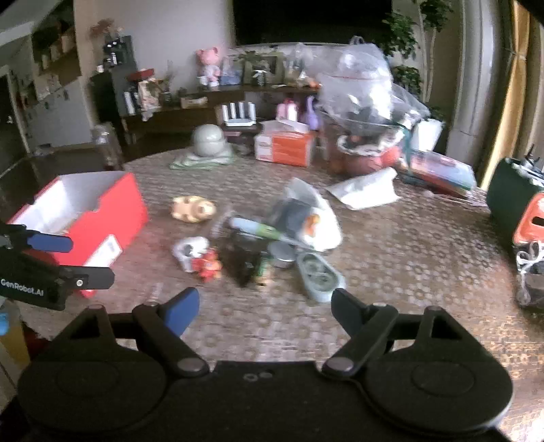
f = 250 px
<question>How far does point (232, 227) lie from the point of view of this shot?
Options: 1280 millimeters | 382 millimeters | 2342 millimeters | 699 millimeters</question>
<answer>382 millimeters</answer>
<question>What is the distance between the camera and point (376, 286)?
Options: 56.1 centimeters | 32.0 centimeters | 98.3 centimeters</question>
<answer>32.0 centimeters</answer>
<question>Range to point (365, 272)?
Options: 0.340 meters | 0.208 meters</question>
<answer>0.340 meters</answer>
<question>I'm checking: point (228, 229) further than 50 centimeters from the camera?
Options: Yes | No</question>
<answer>No</answer>
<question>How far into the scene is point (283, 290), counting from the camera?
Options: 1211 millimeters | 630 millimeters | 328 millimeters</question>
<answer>328 millimeters</answer>
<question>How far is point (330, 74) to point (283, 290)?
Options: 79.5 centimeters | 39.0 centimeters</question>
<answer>39.0 centimeters</answer>
